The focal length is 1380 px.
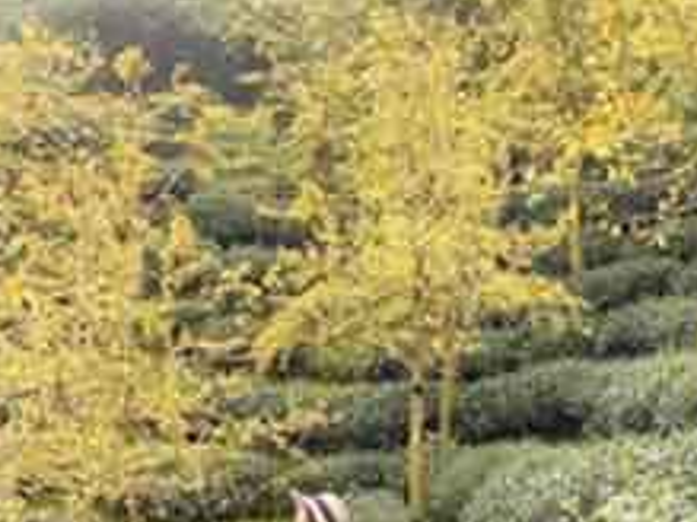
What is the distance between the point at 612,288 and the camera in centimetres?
1995

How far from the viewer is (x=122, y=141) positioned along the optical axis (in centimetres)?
1283

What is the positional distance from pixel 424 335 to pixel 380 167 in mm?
2045

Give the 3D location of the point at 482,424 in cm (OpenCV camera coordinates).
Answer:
(176, 215, 1803)

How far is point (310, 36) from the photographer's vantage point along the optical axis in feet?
83.6

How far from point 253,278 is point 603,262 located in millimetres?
5777

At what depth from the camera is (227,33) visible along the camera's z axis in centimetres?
2922

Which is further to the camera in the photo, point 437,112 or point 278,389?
point 278,389

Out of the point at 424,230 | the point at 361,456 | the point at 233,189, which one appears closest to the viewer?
the point at 424,230

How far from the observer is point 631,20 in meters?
11.2

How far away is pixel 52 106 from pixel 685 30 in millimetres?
5149

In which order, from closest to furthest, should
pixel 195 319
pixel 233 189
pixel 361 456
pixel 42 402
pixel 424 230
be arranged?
pixel 42 402
pixel 424 230
pixel 361 456
pixel 195 319
pixel 233 189

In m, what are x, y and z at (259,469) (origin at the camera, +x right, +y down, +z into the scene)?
(-1.15, 2.70, 17.87)

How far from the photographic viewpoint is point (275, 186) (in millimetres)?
25179

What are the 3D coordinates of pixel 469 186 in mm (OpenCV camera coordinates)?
(1322, -810, 15073)

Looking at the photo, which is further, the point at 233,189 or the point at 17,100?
the point at 233,189

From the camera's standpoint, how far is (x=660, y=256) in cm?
2049

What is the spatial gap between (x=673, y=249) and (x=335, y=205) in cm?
517

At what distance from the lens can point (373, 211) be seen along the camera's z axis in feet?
57.1

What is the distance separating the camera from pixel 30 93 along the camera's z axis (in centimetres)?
1123

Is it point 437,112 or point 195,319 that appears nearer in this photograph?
point 437,112

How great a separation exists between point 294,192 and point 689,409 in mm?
12520

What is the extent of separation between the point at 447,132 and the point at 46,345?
6531mm
